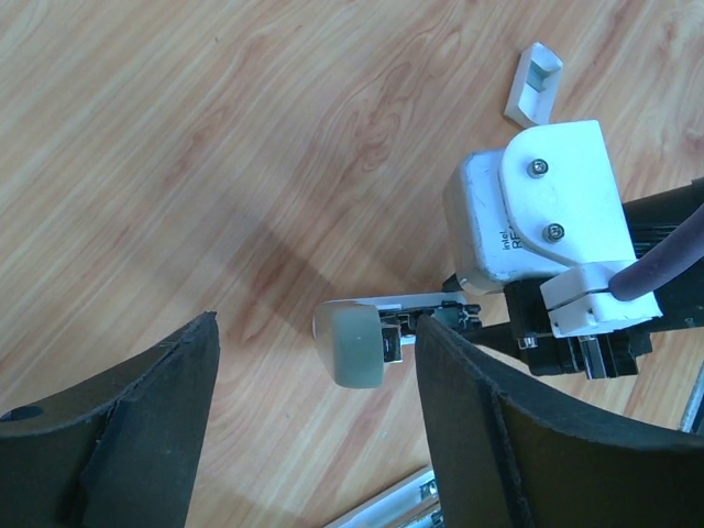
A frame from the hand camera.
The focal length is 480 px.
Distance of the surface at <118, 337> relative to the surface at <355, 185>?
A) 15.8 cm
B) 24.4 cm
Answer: A) 15.8 cm
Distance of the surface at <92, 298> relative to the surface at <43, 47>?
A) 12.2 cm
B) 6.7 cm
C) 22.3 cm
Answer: A) 12.2 cm
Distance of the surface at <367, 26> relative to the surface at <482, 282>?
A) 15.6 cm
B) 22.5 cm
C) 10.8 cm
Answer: B) 22.5 cm
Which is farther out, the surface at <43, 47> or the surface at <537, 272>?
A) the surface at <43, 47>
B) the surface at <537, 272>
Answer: A) the surface at <43, 47>
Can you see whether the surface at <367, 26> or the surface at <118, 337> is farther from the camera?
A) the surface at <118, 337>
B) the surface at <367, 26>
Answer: B) the surface at <367, 26>
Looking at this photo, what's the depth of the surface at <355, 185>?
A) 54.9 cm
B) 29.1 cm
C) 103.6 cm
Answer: B) 29.1 cm
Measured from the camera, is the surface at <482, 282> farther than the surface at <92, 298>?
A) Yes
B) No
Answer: B) No
